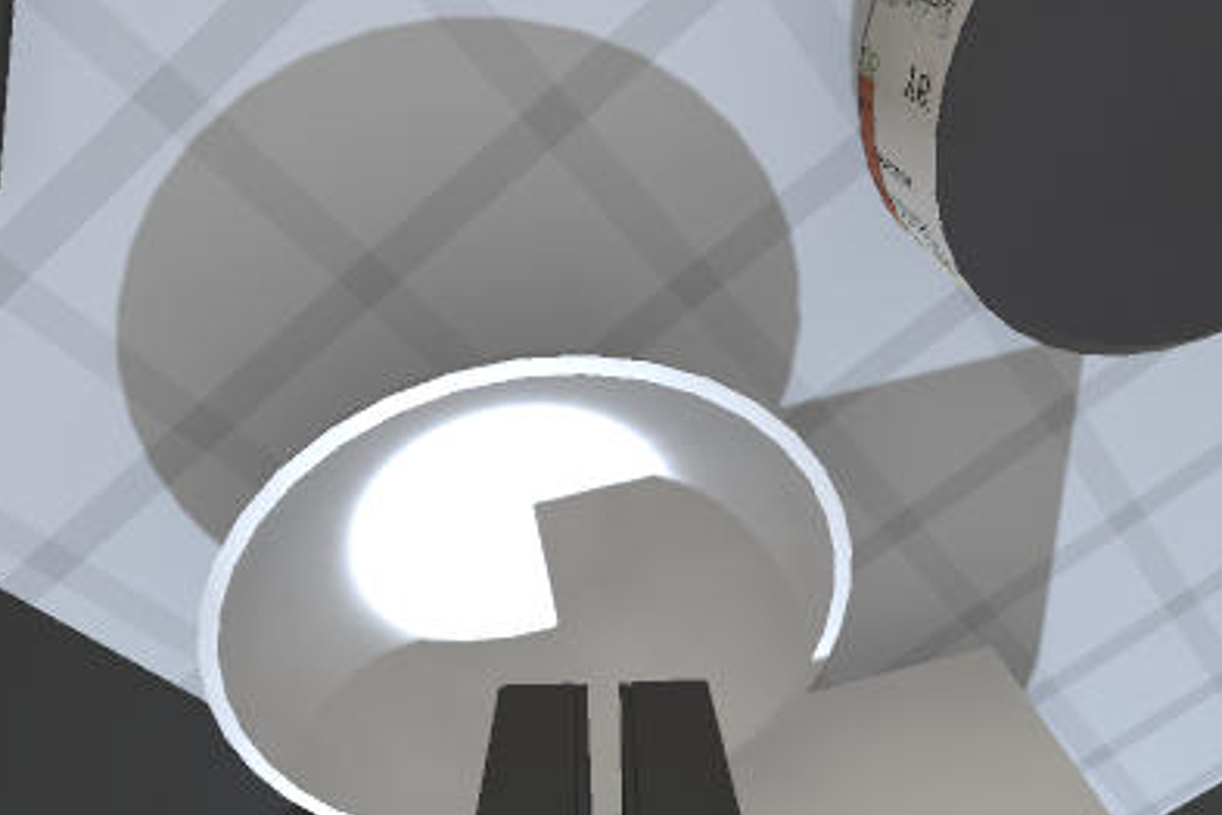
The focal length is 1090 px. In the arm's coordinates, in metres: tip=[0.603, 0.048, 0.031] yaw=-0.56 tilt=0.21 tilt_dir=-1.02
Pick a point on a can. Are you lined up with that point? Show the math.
Can: at (1170, 94)
Where the gripper would land: (461, 225)
Error right in the picture ≈ 0.093 m
Error up in the picture ≈ 0.023 m
Picture right, in the arm's axes = (cos(yaw), sin(yaw)) = (cos(-0.56), sin(-0.56)) = (0.847, -0.531)
Picture up, in the arm's axes = (-sin(yaw), cos(yaw)) = (0.531, 0.847)
Move = error right × picture right + error up × picture up = 0.093 × (0.847, -0.531) + 0.023 × (0.531, 0.847) = (0.091, -0.030) m
Target = tip + move = (0.603, 0.048) + (0.091, -0.030) = (0.694, 0.018) m
Distance to move = √(0.091² + (-0.030)²) = 0.096 m
Lined up (within 0.02 m)? 0.096 ≥ 0.02, so no
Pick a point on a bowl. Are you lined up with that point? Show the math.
Bowl: at (514, 580)
Where the gripper would land: (461, 225)
Error right in the picture ≈ 0.003 m
Error up in the picture ≈ -0.072 m
Picture right, in the arm's axes = (cos(yaw), sin(yaw)) = (cos(-0.56), sin(-0.56)) = (0.847, -0.531)
Picture up, in the arm's axes = (-sin(yaw), cos(yaw)) = (0.531, 0.847)
Move = error right × picture right + error up × picture up = 0.003 × (0.847, -0.531) + (-0.072) × (0.531, 0.847) = (-0.036, -0.063) m
Target = tip + move = (0.603, 0.048) + (-0.036, -0.063) = (0.567, -0.015) m
Distance to move = √((-0.036)² + (-0.063)²) = 0.073 m
Lined up (within 0.02 m)? 0.073 ≥ 0.02, so no
